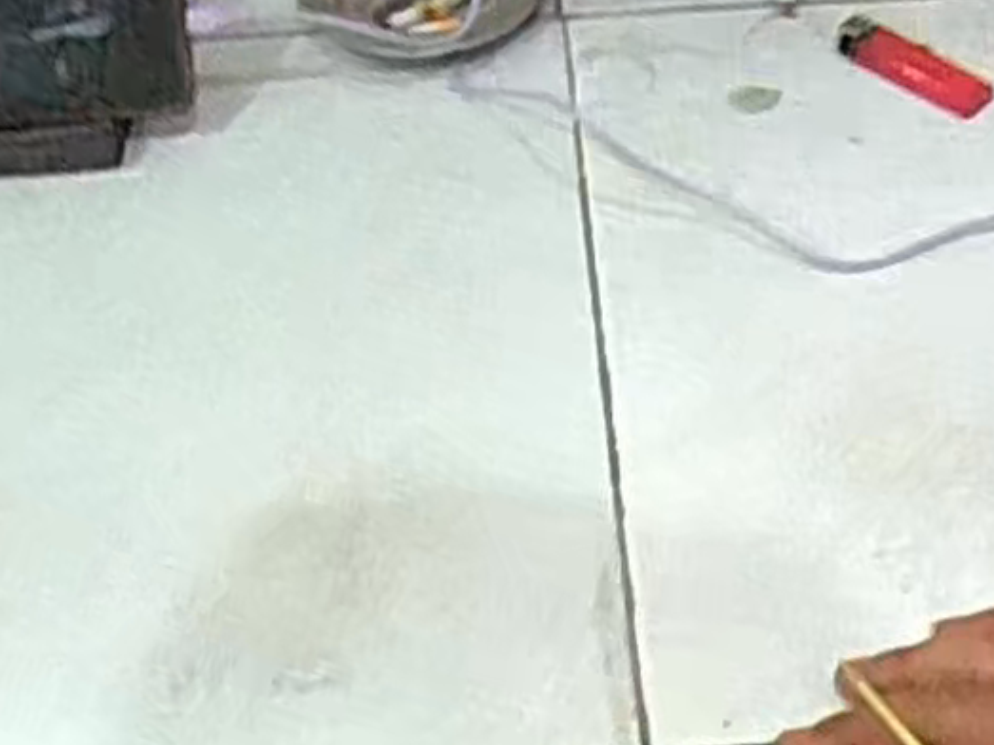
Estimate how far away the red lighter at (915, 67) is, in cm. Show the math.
Opposite edges: (839, 28), (987, 106)
Actual span ~ 7.7 cm
Apparent span = sqrt((987 - 839)**2 + (106 - 28)**2) = 167 px
Focal length ~ 1430 px
Depth = focal length * actual span / apparent span = 1430 * 7.7 / 167 = 65.9 cm
